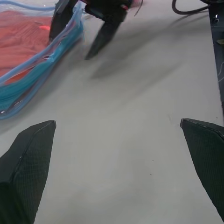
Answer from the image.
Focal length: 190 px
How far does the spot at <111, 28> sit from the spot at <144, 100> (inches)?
4.2 in
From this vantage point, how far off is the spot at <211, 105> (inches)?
8.1 in
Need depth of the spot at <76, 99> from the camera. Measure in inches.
8.2 in
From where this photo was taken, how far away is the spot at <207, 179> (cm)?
8.2 cm
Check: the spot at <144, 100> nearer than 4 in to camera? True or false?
False
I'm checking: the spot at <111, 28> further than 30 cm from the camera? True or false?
False
